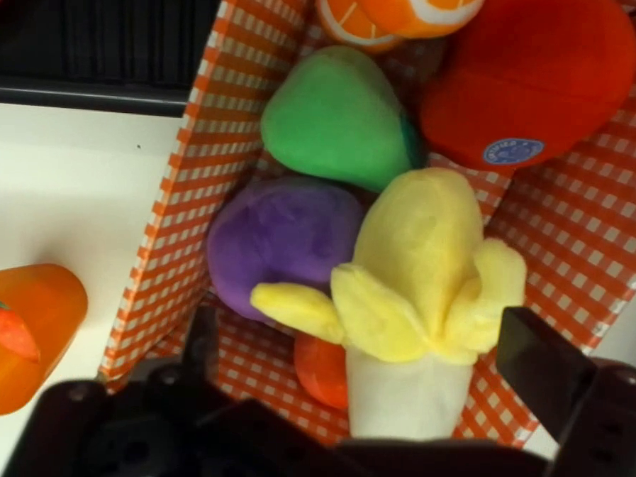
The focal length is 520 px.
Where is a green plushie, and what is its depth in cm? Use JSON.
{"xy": [338, 128], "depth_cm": 22.2}
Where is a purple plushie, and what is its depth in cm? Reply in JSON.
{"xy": [281, 245], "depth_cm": 24.2}
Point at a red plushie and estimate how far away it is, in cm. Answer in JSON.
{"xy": [537, 79], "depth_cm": 18.8}
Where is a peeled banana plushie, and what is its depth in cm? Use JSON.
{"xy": [424, 255], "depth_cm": 20.1}
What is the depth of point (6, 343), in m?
0.311
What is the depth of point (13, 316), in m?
0.301
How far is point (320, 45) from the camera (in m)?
0.271
